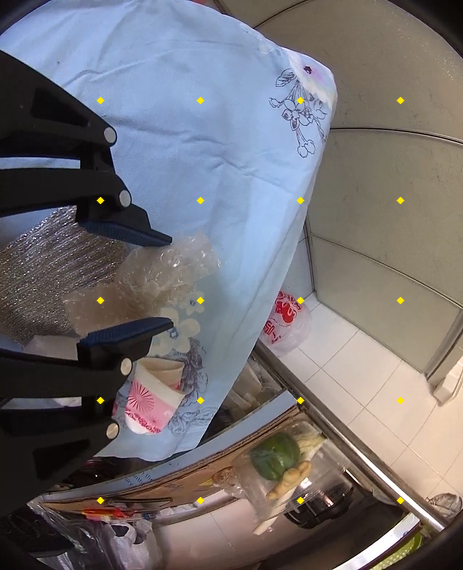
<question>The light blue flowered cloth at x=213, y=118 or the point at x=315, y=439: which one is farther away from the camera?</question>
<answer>The point at x=315, y=439</answer>
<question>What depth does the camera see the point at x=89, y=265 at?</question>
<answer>120 mm</answer>
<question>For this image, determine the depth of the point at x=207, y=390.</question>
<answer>222 mm</answer>
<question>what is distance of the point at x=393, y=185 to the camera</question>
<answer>369 mm</answer>
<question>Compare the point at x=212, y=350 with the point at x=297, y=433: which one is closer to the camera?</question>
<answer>The point at x=212, y=350</answer>
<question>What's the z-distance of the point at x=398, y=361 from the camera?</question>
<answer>613 mm</answer>
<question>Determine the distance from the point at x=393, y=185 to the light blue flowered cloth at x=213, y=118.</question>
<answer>506 mm</answer>
